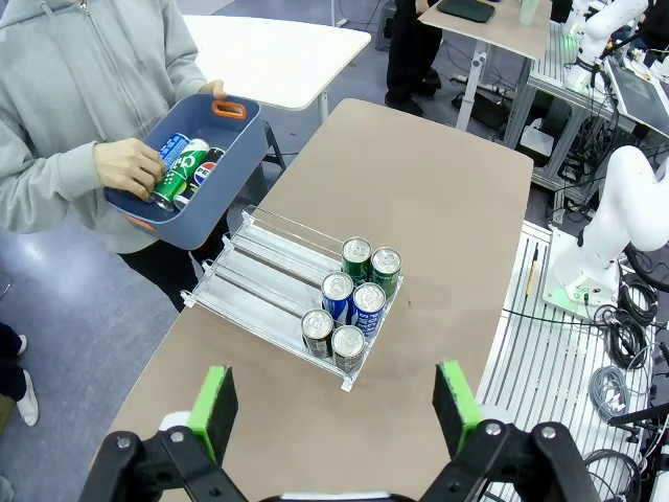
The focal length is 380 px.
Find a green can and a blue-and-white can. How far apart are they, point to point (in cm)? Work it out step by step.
Green can: pixel (172, 183), depth ~ 58.5 cm
Blue-and-white can: pixel (338, 284), depth ~ 60.3 cm
Offset in the image plane ~ 32.3 cm
Depth offset = 60.3 - 58.5 = 1.8 cm
Distance = sqrt(offset in the image plane**2 + depth offset**2) = sqrt(32.3**2 + 1.8**2) = 32.4 cm
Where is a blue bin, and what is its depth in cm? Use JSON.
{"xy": [228, 124], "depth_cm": 69.0}
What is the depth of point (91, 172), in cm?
49.1
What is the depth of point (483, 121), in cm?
247.1
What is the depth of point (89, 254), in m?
1.866
